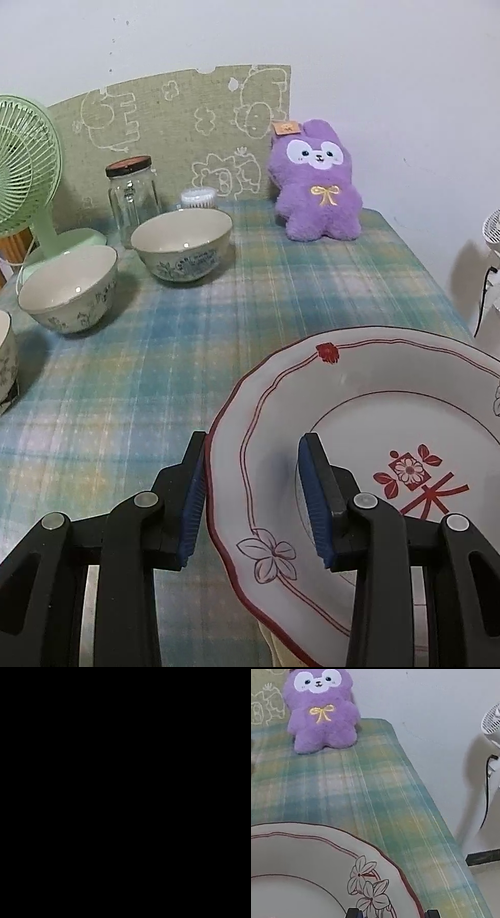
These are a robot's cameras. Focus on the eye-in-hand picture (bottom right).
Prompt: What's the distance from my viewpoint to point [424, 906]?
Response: About 23.1 cm

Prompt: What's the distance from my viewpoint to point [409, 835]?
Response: About 30.8 cm

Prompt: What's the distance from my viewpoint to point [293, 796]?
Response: About 37.5 cm

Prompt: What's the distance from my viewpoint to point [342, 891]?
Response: About 14.2 cm

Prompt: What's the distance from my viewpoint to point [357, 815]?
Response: About 33.7 cm

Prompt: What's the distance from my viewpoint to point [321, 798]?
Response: About 36.7 cm

